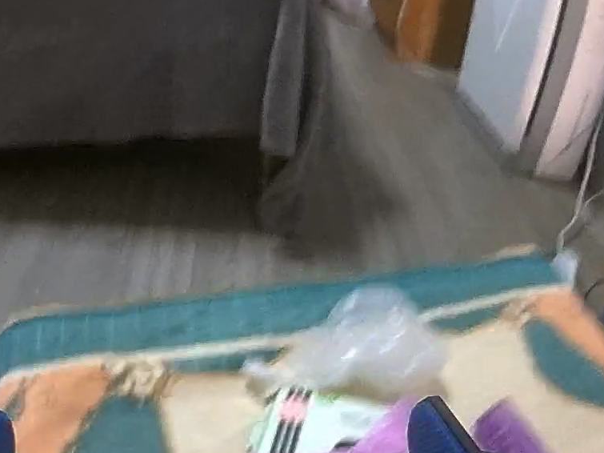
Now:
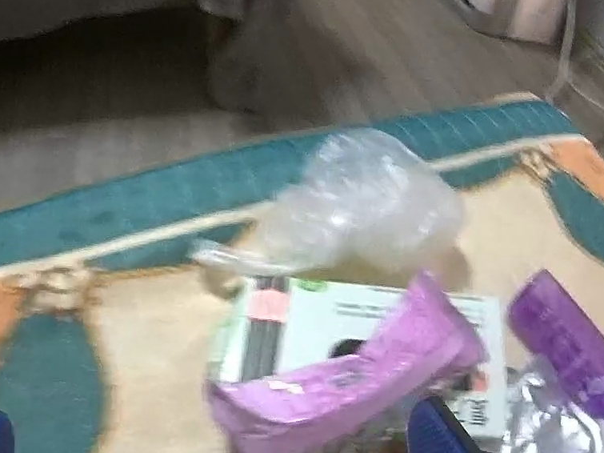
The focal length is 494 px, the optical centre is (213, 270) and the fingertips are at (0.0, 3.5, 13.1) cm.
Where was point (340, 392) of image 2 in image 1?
out of view
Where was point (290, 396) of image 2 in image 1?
out of view
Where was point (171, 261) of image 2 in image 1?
[227, 370]
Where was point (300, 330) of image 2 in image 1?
[313, 430]
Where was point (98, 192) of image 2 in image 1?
[173, 309]
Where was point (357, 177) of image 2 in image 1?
[369, 322]
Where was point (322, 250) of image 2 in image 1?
[336, 374]
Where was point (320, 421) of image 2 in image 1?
out of view
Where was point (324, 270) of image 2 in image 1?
[336, 388]
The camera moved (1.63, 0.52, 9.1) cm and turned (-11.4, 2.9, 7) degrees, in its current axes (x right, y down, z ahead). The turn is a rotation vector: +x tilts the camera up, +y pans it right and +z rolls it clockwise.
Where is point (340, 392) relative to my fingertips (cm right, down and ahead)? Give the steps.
In image 1: out of view, so can't triangulate
Depth by eye ≈ 17.9 cm
Right of the camera ≈ 4.8 cm
Down from the camera ≈ 4.6 cm
From the fingertips = (right, down, depth) − fingertips = (4.8, 4.6, 17.9) − (0.0, 3.5, 13.1) = (4.8, 1.1, 4.8) cm
Between the fingers? no
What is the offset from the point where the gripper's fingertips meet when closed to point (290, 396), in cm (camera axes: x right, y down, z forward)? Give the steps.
In image 1: out of view, so can't triangulate
Depth by eye ≈ 18.5 cm
Right of the camera ≈ 3.0 cm
Down from the camera ≈ 4.9 cm
From the fingertips = (right, down, depth) − fingertips = (3.0, 4.9, 18.5) − (0.0, 3.5, 13.1) = (3.0, 1.4, 5.4) cm
Between the fingers? no
